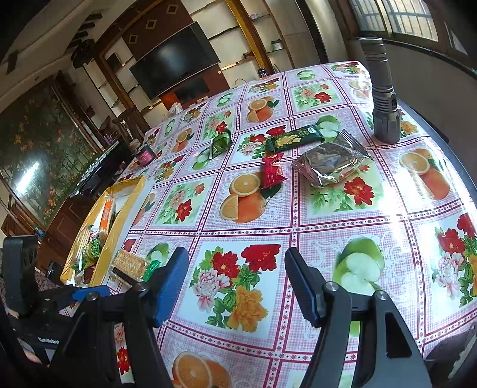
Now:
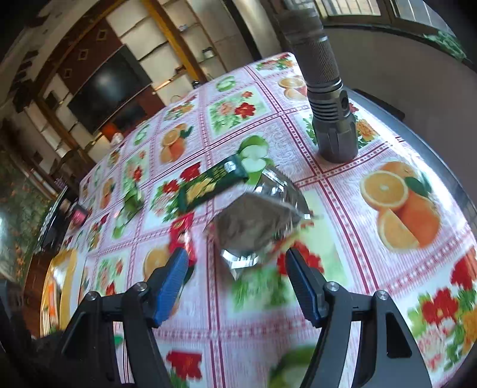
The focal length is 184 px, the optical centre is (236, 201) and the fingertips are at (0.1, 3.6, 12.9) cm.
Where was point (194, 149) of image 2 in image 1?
[280, 116]
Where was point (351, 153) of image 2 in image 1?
[395, 139]
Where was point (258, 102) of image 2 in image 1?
[333, 94]
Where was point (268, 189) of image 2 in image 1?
[342, 143]
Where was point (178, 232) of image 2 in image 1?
[273, 160]
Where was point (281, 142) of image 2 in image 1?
[348, 124]
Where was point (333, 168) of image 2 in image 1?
[382, 145]
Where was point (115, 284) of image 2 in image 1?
[192, 201]
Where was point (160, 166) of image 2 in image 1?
[247, 123]
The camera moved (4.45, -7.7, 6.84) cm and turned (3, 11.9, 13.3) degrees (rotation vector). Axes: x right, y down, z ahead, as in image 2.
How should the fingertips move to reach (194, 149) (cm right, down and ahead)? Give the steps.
Match in image 1: (280, 116)
Lens distortion: too large to triangulate
Estimated depth ≈ 27.9 cm
Right of the camera ≈ -6.7 cm
Down from the camera ≈ -8.3 cm
Offset = (right, down, depth) - fingertips = (-6.7, -8.3, 27.9) - (0.1, 3.6, 12.9) = (-6.8, -11.9, 15.0) cm
Would the fingertips close on that exact spot? no
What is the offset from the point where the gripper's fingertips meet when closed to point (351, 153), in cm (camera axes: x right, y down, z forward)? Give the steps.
Match in image 1: (395, 139)
Lens distortion: too large to triangulate
Estimated depth ≈ 15.2 cm
Right of the camera ≈ 11.4 cm
Down from the camera ≈ -4.8 cm
Offset = (right, down, depth) - fingertips = (11.4, -4.8, 15.2) - (0.1, 3.6, 12.9) = (11.3, -8.4, 2.3) cm
Would the fingertips close on that exact spot? no
